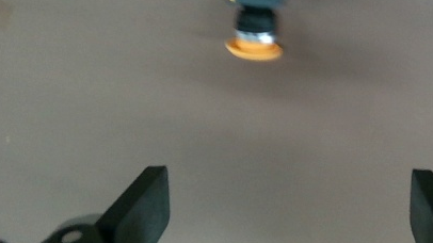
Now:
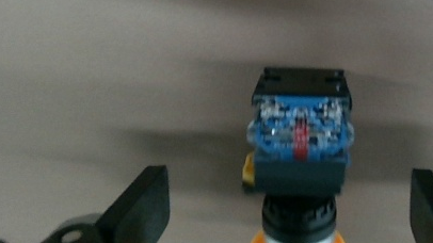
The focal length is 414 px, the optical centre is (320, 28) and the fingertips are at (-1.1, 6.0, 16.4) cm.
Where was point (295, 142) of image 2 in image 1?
out of view
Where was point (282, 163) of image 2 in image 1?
out of view
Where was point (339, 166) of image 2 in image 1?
out of view
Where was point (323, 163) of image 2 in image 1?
out of view
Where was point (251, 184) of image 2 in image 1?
[231, 1]
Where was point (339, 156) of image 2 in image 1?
out of view
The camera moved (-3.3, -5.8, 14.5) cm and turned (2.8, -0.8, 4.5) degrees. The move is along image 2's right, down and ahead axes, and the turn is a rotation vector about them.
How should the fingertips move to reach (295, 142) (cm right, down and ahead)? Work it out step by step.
In image 1: out of view, so can't triangulate
Depth ≈ 14.3 cm
Right of the camera = (x - centre x) * depth / focal length = (295 - 320) * 14.3 / 414 = -0.9 cm
Down from the camera = (y - centre y) * depth / focal length = (142 - 28) * 14.3 / 414 = 3.9 cm
Offset = (right, down, depth) - fingertips = (-0.9, 3.9, 14.3) - (-1.1, 6.0, 16.4) = (0.2, -2.1, -2.1) cm
Would the fingertips close on that exact spot? no
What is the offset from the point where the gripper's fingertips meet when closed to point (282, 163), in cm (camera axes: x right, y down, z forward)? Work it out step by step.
In image 1: out of view, so can't triangulate
Depth ≈ 14.4 cm
Right of the camera = (x - centre x) * depth / focal length = (282 - 320) * 14.4 / 414 = -1.3 cm
Down from the camera = (y - centre y) * depth / focal length = (163 - 28) * 14.4 / 414 = 4.7 cm
Offset = (right, down, depth) - fingertips = (-1.3, 4.7, 14.4) - (-1.1, 6.0, 16.4) = (-0.2, -1.3, -2.0) cm
Would the fingertips close on that exact spot? maybe
